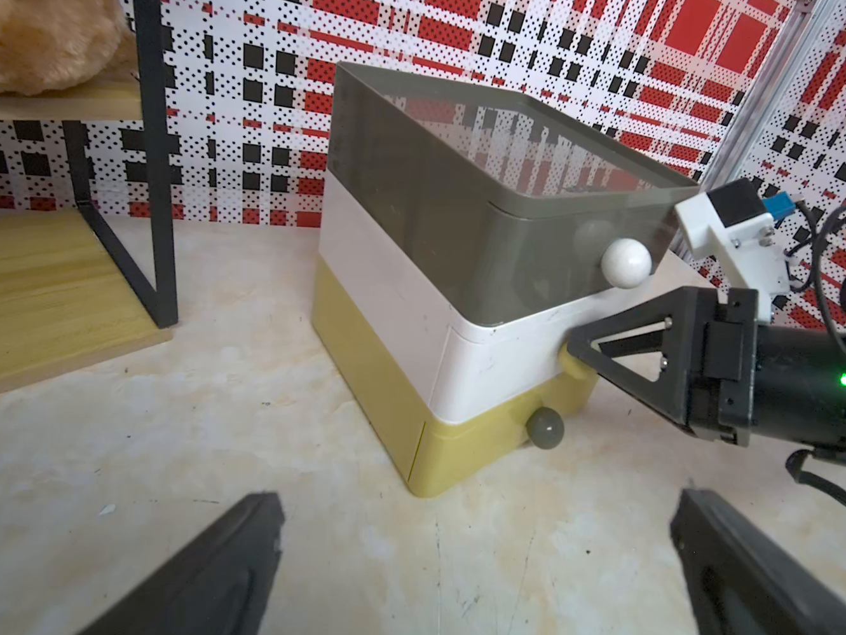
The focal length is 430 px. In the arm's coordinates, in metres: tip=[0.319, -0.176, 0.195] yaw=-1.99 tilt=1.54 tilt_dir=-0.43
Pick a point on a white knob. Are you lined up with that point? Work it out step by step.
White knob: at (625, 261)
Where the gripper would land if lowered straight down: below the image
Error right in the image ≈ 0.090 m
Error up in the image ≈ 0.162 m
Image right, in the arm's axes = (cos(yaw), sin(yaw)) = (cos(-1.99), sin(-1.99)) = (-0.407, -0.913)
Image up, in the arm's axes = (-sin(yaw), cos(yaw)) = (0.913, -0.407)
Move = error right * image right + error up * image up = 0.090 * (-0.407, -0.913) + 0.162 * (0.913, -0.407) = (0.111, -0.148) m
Goal = tip + move = (0.319, -0.176) + (0.111, -0.148) = (0.430, -0.324) m
Distance to move = sqrt(0.111^2 + (-0.148)^2) = 0.185 m
Lined up (within 0.02 m)? 0.185 >= 0.02, so no
